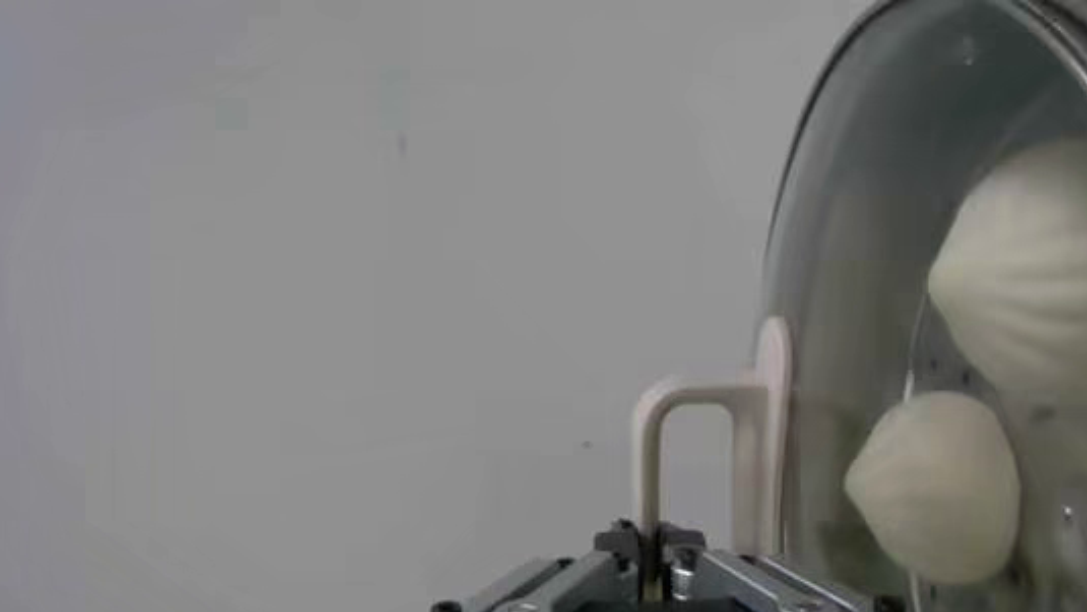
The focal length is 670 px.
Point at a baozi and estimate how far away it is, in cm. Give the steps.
Pixel: (933, 484)
Opposite edges: (893, 410), (994, 572)
Apparent span = sqrt((994 - 893)^2 + (572 - 410)^2) = 191 px
Physical span ≈ 7.0 cm
Distance = focal length * physical span / apparent span = 670 * 7.0 / 191 = 24.6 cm
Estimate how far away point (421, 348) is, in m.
0.516
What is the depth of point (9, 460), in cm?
53.5
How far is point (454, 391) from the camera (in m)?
0.520
